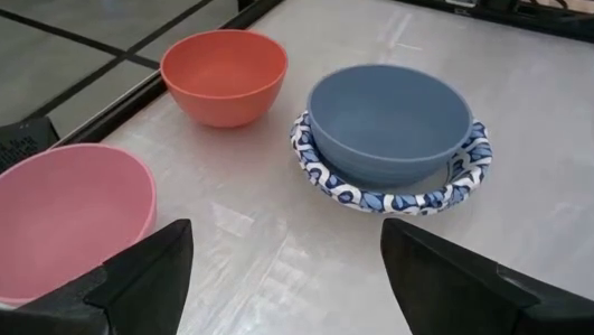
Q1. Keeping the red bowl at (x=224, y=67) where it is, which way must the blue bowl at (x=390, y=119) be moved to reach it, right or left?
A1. left

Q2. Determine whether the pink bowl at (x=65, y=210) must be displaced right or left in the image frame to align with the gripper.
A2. right

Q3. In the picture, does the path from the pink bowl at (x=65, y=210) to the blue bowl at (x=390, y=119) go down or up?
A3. up

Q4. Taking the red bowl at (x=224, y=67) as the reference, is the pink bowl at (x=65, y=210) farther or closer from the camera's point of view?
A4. closer

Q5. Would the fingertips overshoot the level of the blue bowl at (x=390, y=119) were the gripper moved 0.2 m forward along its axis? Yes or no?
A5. no

